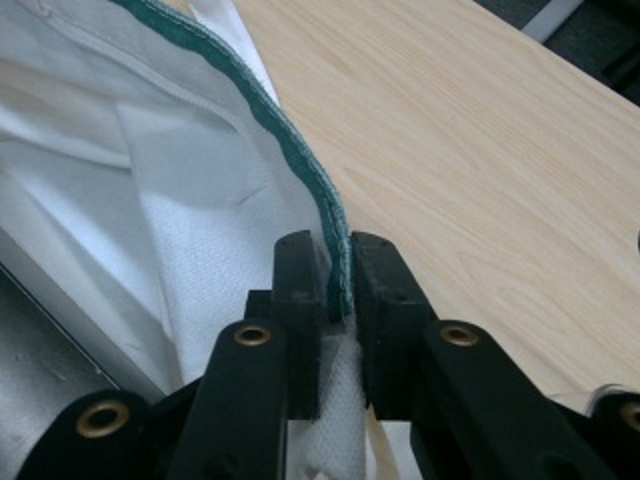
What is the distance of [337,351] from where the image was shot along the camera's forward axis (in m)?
0.09

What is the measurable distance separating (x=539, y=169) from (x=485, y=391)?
22.9cm

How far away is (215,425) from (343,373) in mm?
37

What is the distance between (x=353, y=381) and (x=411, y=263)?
0.14m

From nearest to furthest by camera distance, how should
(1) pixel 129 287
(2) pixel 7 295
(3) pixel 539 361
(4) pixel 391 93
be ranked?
(2) pixel 7 295, (1) pixel 129 287, (3) pixel 539 361, (4) pixel 391 93

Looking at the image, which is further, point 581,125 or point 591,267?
point 581,125

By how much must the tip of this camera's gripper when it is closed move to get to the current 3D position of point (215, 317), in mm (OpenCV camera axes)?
(-36, 18, 25)

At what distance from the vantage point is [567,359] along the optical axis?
8.38 inches

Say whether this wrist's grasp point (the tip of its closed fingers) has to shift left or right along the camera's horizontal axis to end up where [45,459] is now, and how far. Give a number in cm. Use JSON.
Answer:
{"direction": "left", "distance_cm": 3.4}

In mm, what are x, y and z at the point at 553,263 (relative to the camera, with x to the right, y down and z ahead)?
(120, 12, 232)

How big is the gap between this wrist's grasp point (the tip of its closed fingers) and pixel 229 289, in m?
0.04

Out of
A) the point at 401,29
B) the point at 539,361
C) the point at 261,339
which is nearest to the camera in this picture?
the point at 261,339

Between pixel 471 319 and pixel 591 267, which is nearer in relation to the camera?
pixel 471 319

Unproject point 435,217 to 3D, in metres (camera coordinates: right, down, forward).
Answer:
(0.060, -0.012, 0.231)

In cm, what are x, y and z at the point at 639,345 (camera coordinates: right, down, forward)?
(15.7, 5.2, 22.3)

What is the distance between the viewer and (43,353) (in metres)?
0.12

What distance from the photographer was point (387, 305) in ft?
0.25

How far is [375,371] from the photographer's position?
78mm

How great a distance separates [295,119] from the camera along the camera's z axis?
24.1cm

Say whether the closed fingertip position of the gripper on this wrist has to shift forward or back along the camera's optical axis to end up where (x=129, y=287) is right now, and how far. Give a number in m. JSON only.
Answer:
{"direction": "forward", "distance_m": 0.075}

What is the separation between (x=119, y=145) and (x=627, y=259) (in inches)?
10.29

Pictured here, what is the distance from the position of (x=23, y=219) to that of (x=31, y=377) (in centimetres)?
10.2

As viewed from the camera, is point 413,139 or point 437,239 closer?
point 437,239

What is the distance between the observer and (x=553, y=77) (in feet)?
0.94

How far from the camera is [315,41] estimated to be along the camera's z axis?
0.27 meters

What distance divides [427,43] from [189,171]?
194mm

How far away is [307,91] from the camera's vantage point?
0.25 metres
